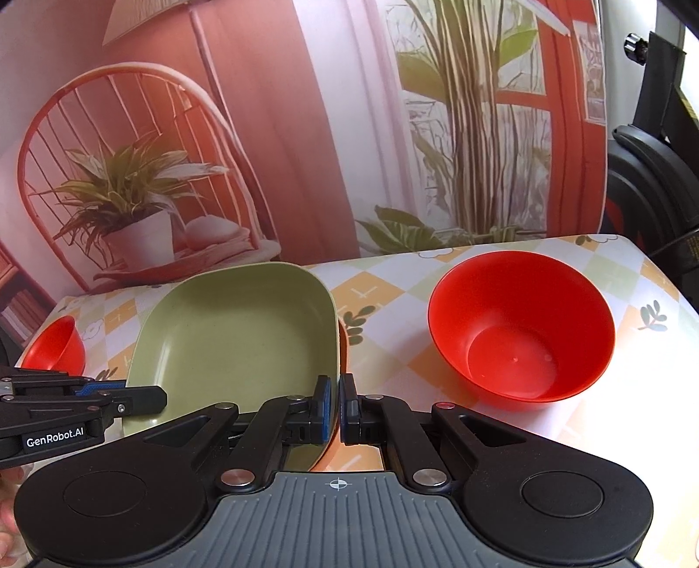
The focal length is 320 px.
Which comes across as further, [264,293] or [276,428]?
[264,293]

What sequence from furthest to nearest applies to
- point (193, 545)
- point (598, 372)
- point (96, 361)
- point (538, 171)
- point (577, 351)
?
point (538, 171) > point (96, 361) > point (577, 351) > point (598, 372) > point (193, 545)

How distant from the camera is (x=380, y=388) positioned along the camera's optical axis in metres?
0.215

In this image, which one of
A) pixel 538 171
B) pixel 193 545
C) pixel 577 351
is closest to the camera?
pixel 193 545

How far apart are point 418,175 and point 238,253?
28.2 centimetres

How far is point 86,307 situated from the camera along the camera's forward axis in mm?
430

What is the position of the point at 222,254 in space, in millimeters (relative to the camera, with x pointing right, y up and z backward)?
(-171, 78, -476)

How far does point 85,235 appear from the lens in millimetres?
431

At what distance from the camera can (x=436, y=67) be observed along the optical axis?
28.9 centimetres

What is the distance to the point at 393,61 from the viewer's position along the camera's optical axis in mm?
290

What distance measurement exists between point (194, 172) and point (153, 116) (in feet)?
0.328

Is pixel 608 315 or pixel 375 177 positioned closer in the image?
pixel 608 315

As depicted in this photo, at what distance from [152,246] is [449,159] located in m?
0.457

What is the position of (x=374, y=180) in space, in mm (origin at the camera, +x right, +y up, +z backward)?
(52, 160, -397)

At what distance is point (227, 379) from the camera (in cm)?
18.3

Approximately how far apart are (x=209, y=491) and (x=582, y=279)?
0.227m

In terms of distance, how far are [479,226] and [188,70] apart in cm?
43.5

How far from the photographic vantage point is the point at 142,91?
28.5 cm

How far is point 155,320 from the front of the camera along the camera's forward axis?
0.634 ft

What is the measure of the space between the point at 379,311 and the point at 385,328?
0.068 feet

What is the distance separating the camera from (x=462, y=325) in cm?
21.2

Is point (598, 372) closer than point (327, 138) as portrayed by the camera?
Yes

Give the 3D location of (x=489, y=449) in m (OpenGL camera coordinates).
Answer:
(0.035, -0.032, -0.062)
